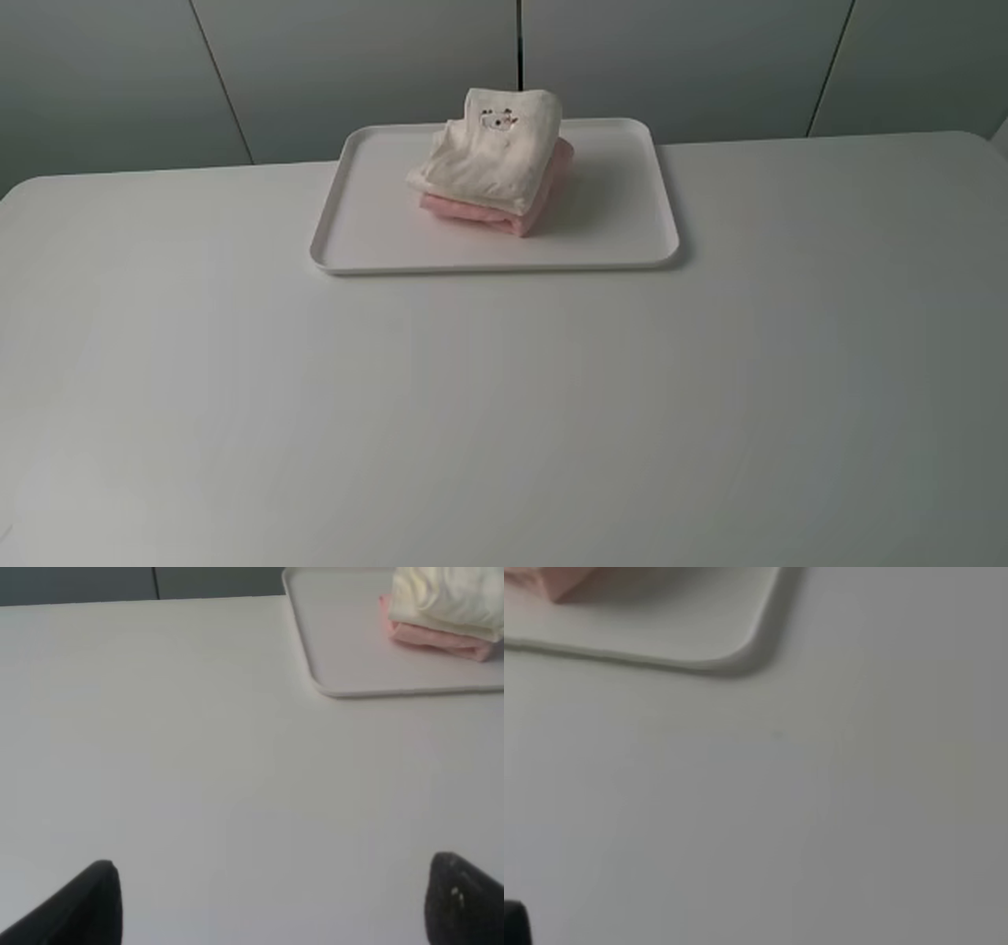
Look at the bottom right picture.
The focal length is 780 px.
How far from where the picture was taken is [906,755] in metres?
0.479

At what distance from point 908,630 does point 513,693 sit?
27.2 cm

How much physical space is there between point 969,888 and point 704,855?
0.474 feet

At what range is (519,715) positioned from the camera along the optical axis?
510 mm

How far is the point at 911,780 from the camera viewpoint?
1.528ft

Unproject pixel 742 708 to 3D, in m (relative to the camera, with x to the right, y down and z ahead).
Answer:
(-0.009, -0.031, 0.509)

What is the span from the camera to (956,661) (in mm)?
531

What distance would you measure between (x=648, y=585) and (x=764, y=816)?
0.238m

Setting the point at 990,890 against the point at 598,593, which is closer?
the point at 990,890

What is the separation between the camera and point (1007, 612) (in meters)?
0.562

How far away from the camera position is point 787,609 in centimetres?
57.2

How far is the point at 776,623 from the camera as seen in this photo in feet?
1.843

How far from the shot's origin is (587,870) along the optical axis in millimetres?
434

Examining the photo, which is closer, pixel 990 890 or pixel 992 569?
pixel 990 890

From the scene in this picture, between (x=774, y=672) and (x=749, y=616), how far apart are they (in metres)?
0.065

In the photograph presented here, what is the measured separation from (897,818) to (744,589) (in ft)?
0.779

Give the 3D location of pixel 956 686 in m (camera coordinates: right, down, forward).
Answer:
(0.135, -0.047, 0.516)

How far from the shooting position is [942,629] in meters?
0.553

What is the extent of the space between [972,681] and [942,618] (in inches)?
2.62

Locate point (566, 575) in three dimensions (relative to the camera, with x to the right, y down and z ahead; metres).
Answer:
(-0.138, -0.132, 0.580)
